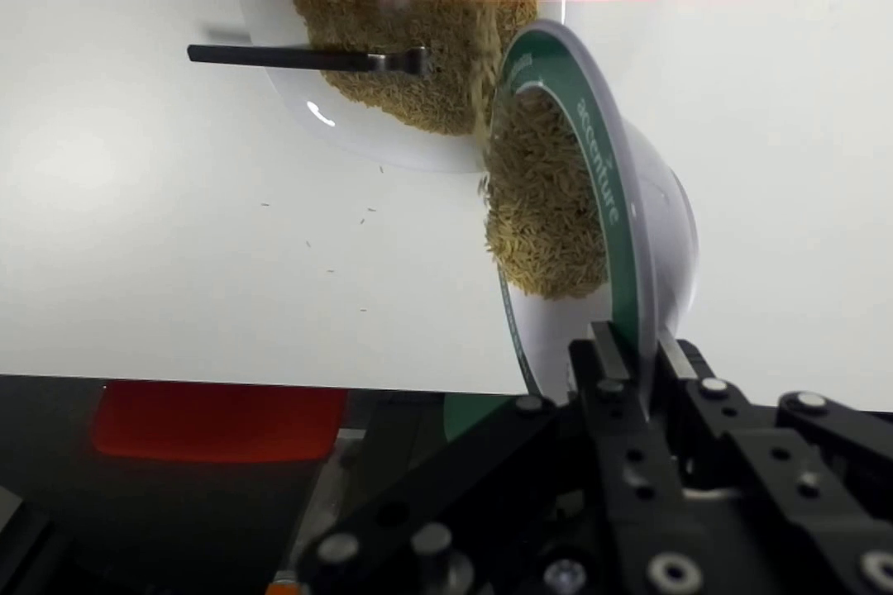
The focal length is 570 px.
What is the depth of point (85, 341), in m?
0.765
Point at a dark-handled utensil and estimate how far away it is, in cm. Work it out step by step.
Position in the image: (409, 60)
Edge pixels: (190, 59), (429, 61)
Apparent size = √((429 − 190)² + (61 − 59)²) = 239 px
Physical size ≈ 15.6 cm
Distance from the camera = focal length × physical size / apparent size = 570 × 15.6 / 239 = 37.2 cm
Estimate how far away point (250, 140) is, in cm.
48.3
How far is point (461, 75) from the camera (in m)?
0.403
